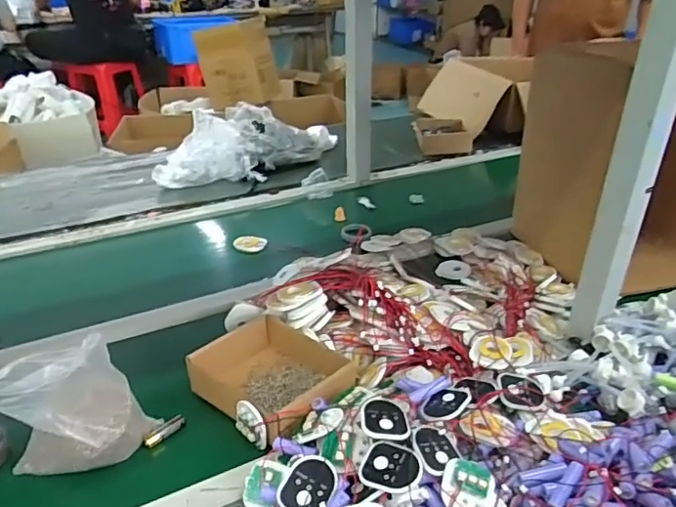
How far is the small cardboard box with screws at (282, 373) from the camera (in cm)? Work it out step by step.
Edges: (248, 440), (356, 363)
True span: about 16.5 cm
Span in pixels = sqrt((356 - 248)^2 + (440 - 363)^2) = 133 px
Focal length: about 560 px
Depth = focal length * true span / span in pixels = 560 * 16.5 / 133 = 69.5 cm
